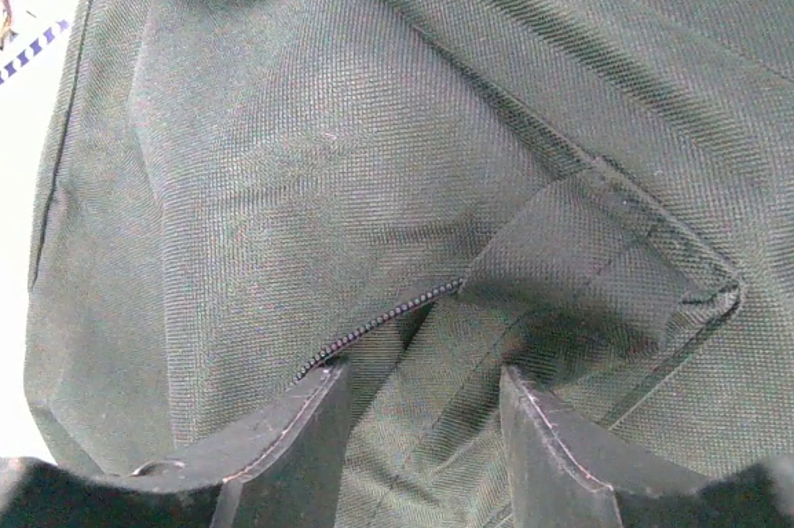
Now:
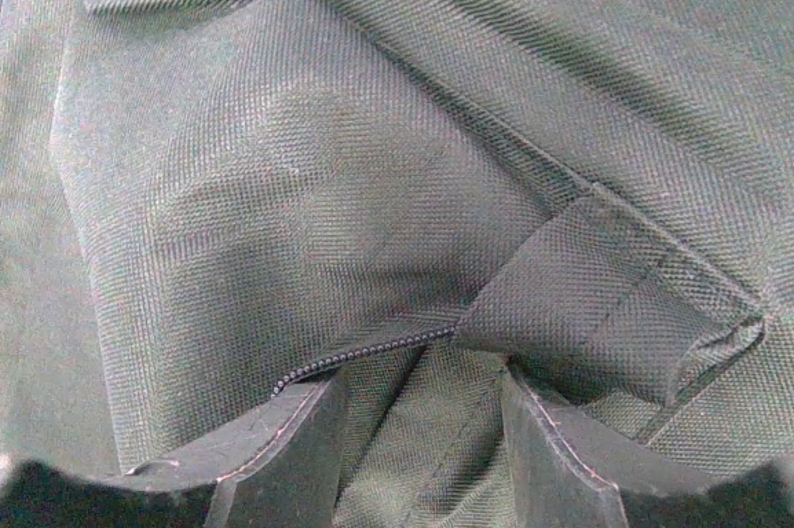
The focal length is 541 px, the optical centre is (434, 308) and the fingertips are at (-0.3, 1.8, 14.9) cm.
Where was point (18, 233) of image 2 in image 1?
[96, 179]
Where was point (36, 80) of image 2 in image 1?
[121, 46]
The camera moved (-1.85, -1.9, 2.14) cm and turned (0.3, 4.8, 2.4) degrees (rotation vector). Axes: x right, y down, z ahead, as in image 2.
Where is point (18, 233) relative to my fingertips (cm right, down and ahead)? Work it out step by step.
In image 1: (96, 179)
Lens distortion: small
With the camera's turn undone = (96, 179) rotated by (-0.3, -4.8, -2.4) degrees = (24, 190)
Disparity in y = 190 − 233 = -43 px
Pixels from centre = 190 − 308 = -118 px
Depth = (focal length × move down − pixels from centre × move ahead) / disparity = (541 × (-1.9) − (-118) × 2.14) / (-43) = (-1027.9 − (-252.52)) / (-43) = -775.38 / (-43) = 18.0 cm
Right of the camera ≈ -14.0 cm
Down from the camera ≈ -2.6 cm
From the fingertips = (right, down, depth) − fingertips = (-14.0, -2.6, 18.0) − (-0.3, 1.8, 14.9) = (-13.7, -4.4, 3.1) cm
If I closed now, would that point be between the fingertips? no
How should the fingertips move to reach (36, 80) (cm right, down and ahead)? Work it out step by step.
In image 1: (121, 46)
Lens distortion: small
With the camera's turn undone = (121, 46) rotated by (-0.3, -4.8, -2.4) degrees = (47, 50)
Disparity in y = 50 − 80 = -30 px
Pixels from centre = 50 − 308 = -258 px
Depth = (focal length × move down − pixels from centre × move ahead) / disparity = (541 × (-1.9) − (-258) × 2.14) / (-30) = (-1027.9 − (-552.12)) / (-30) = -475.78 / (-30) = 15.9 cm
Right of the camera ≈ -11.9 cm
Down from the camera ≈ -6.8 cm
From the fingertips = (right, down, depth) − fingertips = (-11.9, -6.8, 15.9) − (-0.3, 1.8, 14.9) = (-11.6, -8.6, 1.0) cm
If I closed now, would that point be between the fingertips? no
